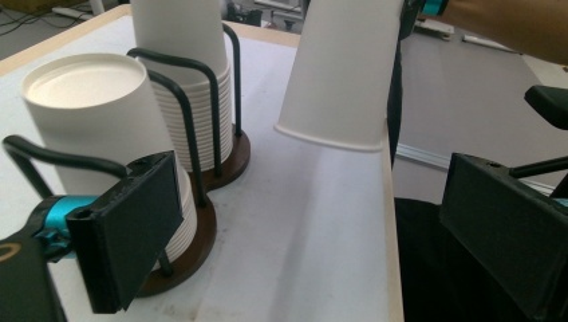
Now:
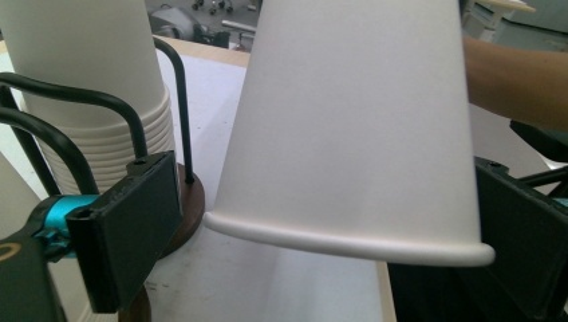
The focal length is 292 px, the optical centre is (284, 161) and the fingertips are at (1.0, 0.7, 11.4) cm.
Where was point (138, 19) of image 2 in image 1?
[215, 10]
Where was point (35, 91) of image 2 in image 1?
[153, 59]
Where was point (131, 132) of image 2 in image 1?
[211, 87]
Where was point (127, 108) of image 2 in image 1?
[209, 70]
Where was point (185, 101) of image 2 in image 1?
[239, 70]
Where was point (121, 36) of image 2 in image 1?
[204, 22]
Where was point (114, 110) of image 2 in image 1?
[202, 72]
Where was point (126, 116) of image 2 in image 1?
[208, 75]
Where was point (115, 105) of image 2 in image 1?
[204, 68]
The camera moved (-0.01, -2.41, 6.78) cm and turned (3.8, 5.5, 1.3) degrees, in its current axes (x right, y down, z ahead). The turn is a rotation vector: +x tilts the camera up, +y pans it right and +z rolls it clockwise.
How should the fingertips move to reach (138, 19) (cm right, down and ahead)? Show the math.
In image 1: (215, 10)
Lens distortion: small
Without the rotation = (215, 10) rotated by (-3.8, -5.5, -1.3) degrees = (184, 32)
Shift in x = 184 - 138 = 46 px
Pixels from centre = 184 - 284 = -100 px
Depth = (focal length · move right - pixels from centre · move ahead) / shift = (292 · (-0.01) - (-100) · 6.78) / 46 = (-2.92 - (-678)) / 46 = 675.08 / 46 = 14.7 cm
Right of the camera = (x - centre x) · depth / focal length = (138 - 284) · 14.7 / 292 = -7.3 cm
Down from the camera = (y - centre y) · depth / focal length = (19 - 161) · 14.7 / 292 = -7.1 cm
From the fingertips = (right, down, depth) - fingertips = (-7.3, -7.1, 14.7) - (1.0, 0.7, 11.4) = (-8.3, -7.8, 3.3) cm
Would the fingertips close on that exact spot? no
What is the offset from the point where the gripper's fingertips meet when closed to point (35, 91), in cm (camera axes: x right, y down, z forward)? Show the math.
In image 1: (153, 59)
Lens distortion: small
Without the rotation = (153, 59) rotated by (-3.8, -5.5, -1.3) degrees = (119, 79)
Shift in x = 119 - 35 = 84 px
Pixels from centre = 119 - 284 = -165 px
Depth = (focal length · move right - pixels from centre · move ahead) / shift = (292 · (-0.01) - (-165) · 6.78) / 84 = (-2.92 - (-1118.7)) / 84 = 1115.78 / 84 = 13.3 cm
Right of the camera ≈ -11.5 cm
Down from the camera ≈ -3.2 cm
From the fingertips = (right, down, depth) - fingertips = (-11.5, -3.2, 13.3) - (1.0, 0.7, 11.4) = (-12.5, -3.9, 1.9) cm
Would the fingertips close on that exact spot? no
